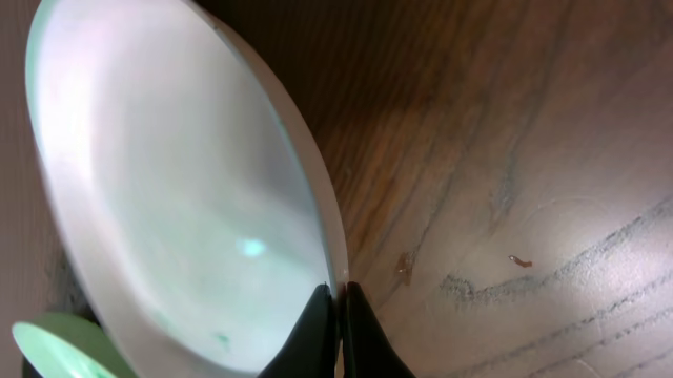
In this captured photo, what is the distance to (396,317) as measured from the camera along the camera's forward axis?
0.181 meters

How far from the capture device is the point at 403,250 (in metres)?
0.166

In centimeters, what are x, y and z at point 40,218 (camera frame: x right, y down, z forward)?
(-25.6, 2.7, 29.6)

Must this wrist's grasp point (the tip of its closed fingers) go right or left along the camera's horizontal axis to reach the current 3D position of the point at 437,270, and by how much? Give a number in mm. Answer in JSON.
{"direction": "right", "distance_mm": 50}

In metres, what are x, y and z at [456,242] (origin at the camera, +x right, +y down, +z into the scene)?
(0.056, 0.025, 0.155)

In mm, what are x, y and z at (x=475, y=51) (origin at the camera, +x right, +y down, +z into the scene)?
(54, -51, 128)

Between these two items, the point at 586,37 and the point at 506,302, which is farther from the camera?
the point at 506,302

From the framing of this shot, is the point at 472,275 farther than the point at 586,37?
Yes

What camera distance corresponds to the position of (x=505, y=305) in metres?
0.156

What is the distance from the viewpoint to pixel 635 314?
137 millimetres

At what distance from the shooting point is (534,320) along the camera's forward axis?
0.500 ft

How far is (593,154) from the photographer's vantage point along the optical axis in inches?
4.89

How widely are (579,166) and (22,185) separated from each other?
0.395 metres

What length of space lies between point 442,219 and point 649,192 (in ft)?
0.241

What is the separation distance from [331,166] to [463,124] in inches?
2.47

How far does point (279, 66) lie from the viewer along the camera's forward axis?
161 mm

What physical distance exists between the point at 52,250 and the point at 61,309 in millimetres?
72

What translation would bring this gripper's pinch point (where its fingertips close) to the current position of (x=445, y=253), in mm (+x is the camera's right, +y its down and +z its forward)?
(52, -4, 64)

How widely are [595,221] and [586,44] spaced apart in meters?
0.066

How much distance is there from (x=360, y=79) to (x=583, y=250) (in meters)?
0.116

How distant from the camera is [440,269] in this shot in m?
0.162

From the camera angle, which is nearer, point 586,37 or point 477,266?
point 586,37

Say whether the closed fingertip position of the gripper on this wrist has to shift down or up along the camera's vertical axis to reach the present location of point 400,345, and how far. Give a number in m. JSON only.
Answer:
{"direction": "down", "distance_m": 0.052}

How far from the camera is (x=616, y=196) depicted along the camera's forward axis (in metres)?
0.126

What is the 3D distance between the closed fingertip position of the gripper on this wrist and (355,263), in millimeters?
85
